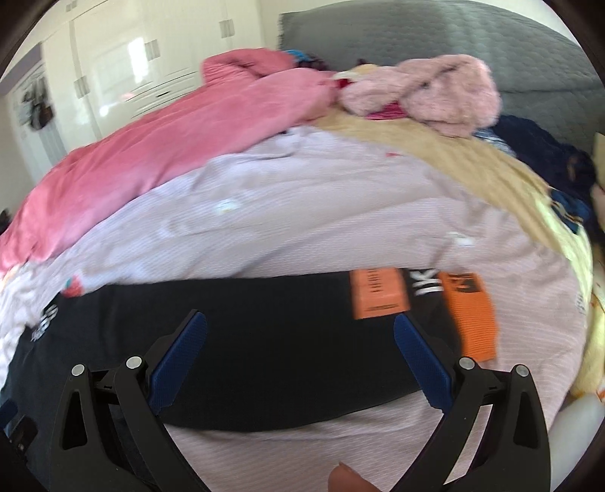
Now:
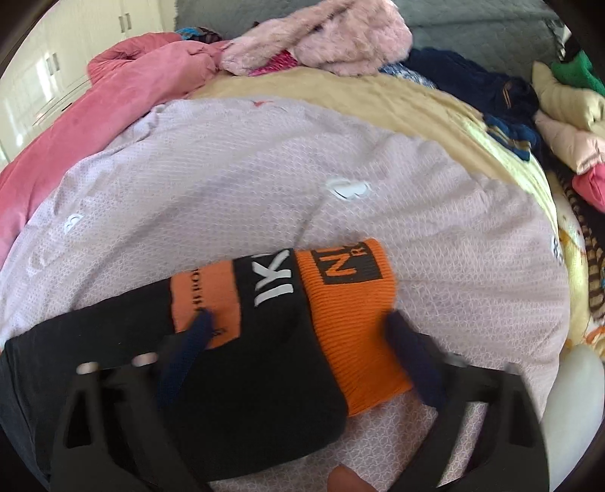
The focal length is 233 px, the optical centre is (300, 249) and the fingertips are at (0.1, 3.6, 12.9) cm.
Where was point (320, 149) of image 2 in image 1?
[444, 209]
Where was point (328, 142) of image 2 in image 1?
[448, 204]
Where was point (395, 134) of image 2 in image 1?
[488, 205]
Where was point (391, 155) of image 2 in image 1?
[485, 221]
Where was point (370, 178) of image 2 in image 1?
[473, 235]
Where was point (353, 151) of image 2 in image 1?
[463, 214]
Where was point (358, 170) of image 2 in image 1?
[466, 228]
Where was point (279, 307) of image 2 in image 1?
[433, 298]
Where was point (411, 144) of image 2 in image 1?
[497, 214]
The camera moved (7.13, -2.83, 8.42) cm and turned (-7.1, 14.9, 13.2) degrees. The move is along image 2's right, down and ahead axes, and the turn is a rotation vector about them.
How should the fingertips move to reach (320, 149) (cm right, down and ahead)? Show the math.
Same point in image 1: (444, 209)
Lens distortion: too large to triangulate
Depth ≈ 16.9 cm
Right of the camera ≈ 1.6 cm
Down from the camera ≈ -7.7 cm
Offset = (right, down, depth) - fingertips = (1.6, -7.7, 16.9) - (0.1, 3.6, 12.9) = (1.5, -11.3, 4.0) cm
Between the fingers? no
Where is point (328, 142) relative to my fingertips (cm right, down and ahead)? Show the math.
Same point in image 1: (448, 204)
Lens distortion: too large to triangulate
Depth ≈ 17.4 cm
Right of the camera ≈ 2.2 cm
Down from the camera ≈ -8.6 cm
Offset = (right, down, depth) - fingertips = (2.2, -8.6, 17.4) - (0.1, 3.6, 12.9) = (2.1, -12.2, 4.5) cm
Between the fingers? no
